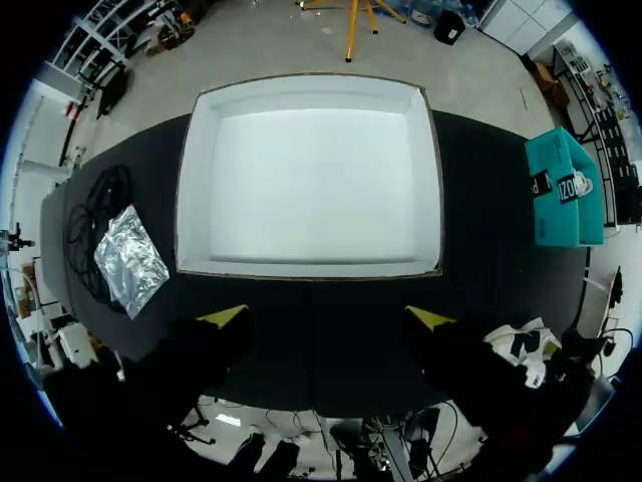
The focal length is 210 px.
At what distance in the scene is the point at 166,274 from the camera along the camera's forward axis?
35.5cm

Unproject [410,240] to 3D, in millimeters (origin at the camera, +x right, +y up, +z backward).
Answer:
(151, -7, -348)

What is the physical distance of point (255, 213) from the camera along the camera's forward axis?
0.350 meters

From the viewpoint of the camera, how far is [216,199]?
351mm

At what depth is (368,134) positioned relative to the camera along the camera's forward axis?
1.132ft

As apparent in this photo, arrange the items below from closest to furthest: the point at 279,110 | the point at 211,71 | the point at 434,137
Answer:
the point at 434,137 < the point at 279,110 < the point at 211,71

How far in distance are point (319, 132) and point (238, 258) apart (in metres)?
0.267

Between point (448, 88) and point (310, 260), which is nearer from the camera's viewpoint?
point (310, 260)

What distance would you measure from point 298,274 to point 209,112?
0.327 m

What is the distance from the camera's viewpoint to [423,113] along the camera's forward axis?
26.1cm

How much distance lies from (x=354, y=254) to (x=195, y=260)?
0.266m

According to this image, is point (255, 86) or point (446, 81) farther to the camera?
point (446, 81)

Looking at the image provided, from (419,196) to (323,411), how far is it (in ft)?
1.623

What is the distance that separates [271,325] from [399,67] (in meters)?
1.240

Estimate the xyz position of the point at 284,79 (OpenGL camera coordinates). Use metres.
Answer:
(-0.059, 0.233, -0.248)

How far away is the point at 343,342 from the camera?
0.357m

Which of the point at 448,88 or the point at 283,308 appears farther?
the point at 448,88

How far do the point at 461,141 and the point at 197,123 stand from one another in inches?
20.02

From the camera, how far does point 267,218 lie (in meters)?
0.350

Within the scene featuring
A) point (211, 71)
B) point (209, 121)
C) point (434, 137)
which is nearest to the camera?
point (434, 137)

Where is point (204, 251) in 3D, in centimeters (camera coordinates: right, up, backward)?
(-21.1, -2.6, -32.9)

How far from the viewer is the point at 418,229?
0.328 m

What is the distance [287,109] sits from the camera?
343 mm
